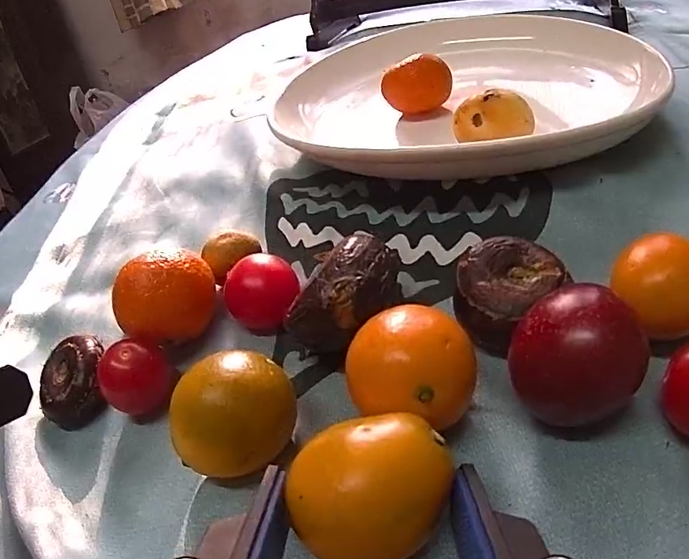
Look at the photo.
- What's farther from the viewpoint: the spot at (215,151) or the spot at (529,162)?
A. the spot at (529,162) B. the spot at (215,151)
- B.
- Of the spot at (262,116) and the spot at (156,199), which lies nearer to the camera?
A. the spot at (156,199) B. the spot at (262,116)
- A.
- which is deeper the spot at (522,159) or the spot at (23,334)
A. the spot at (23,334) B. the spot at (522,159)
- A.
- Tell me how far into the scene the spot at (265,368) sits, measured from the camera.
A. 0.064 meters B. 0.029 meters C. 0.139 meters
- C.
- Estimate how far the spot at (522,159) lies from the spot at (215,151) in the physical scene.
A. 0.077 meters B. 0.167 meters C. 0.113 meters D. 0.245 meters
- D.
